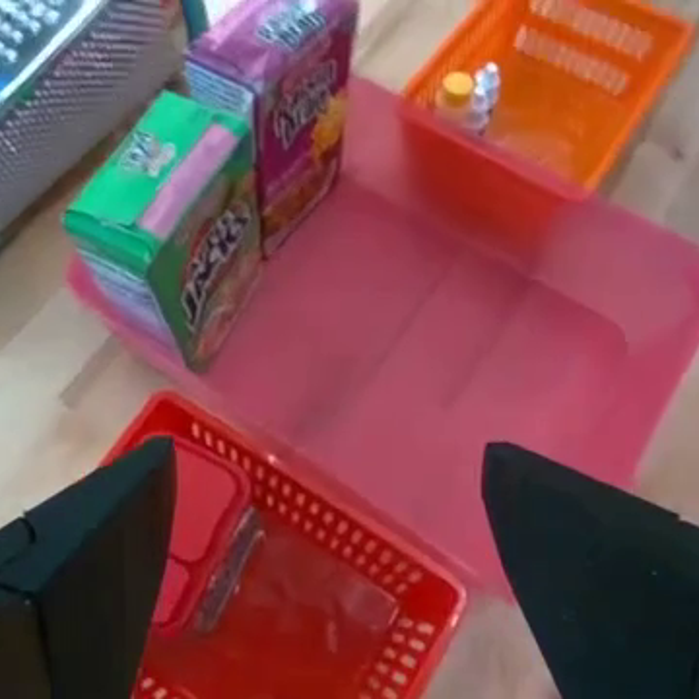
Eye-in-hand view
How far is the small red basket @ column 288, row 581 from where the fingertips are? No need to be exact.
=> Estimated at 20 centimeters.
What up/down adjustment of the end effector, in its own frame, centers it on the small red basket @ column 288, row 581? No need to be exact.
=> It's 14 centimeters down in the gripper's frame.
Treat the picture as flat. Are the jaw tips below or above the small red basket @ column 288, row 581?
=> The jaw tips appear above the small red basket @ column 288, row 581 in the picture.
